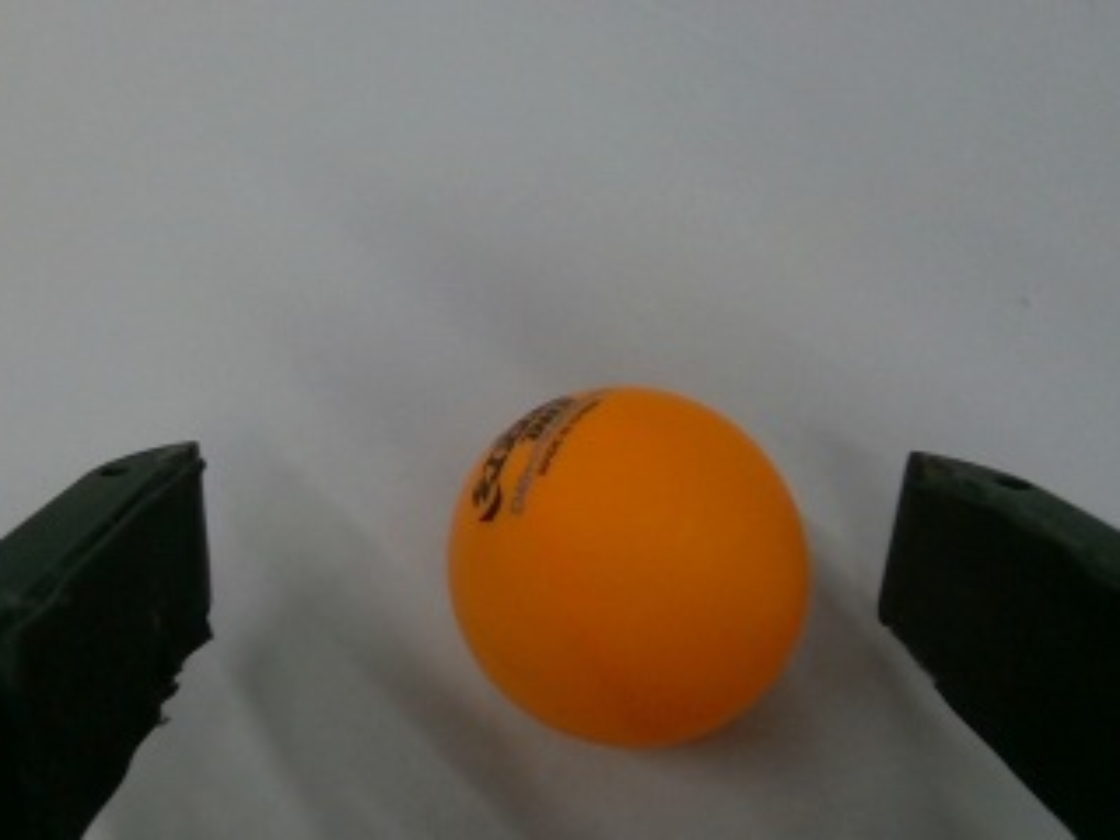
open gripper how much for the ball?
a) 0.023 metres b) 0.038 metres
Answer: b) 0.038 metres
